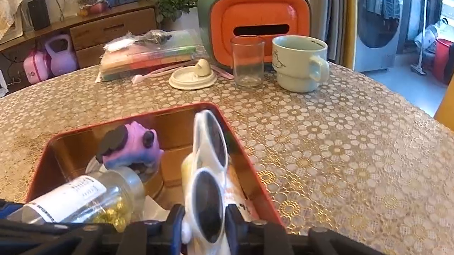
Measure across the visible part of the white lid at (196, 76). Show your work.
True span ≈ 7.9 cm
Opposite edges: (172, 87), (212, 69)
Span in the image = √((212 - 172)² + (87 - 69)²) = 44 px
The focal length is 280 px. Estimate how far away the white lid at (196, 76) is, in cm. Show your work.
Depth = focal length × true span / span in the image = 280 × 7.9 / 44 = 50.3 cm
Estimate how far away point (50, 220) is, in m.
0.140
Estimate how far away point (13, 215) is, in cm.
14.1
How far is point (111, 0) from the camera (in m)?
1.551
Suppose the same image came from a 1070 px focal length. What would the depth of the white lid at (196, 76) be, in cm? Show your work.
Depth = focal length × true span / span in the image = 1070 × 7.9 / 44 = 192.1 cm
